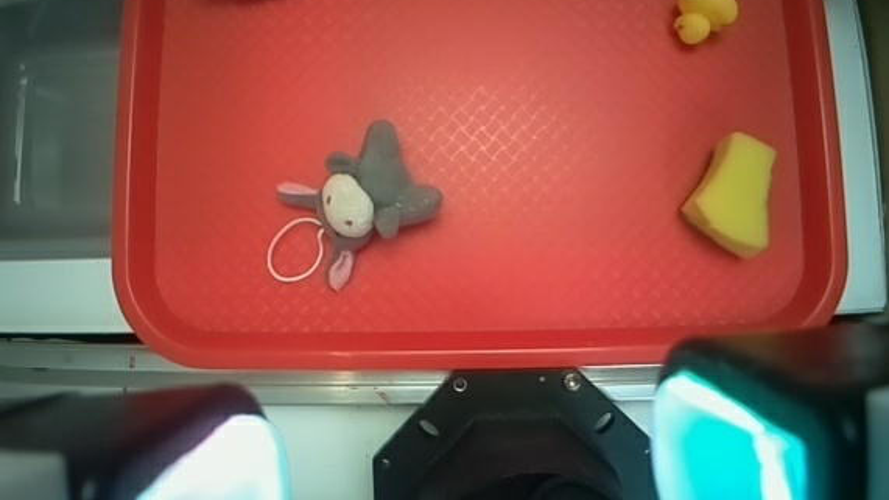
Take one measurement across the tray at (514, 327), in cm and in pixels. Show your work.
True span ≈ 40.1 cm
Edges: (120, 110), (833, 110)
Span in pixels = 833 - 120 = 713 px
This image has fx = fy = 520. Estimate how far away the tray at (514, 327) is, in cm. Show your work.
Distance = focal length × true span / span in pixels = 520 × 40.1 / 713 = 29.2 cm
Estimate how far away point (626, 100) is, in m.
0.294
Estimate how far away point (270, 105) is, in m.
0.287
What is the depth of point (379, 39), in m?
0.292
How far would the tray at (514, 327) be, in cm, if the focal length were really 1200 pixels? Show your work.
Distance = focal length × true span / span in pixels = 1200 × 40.1 / 713 = 67.5 cm
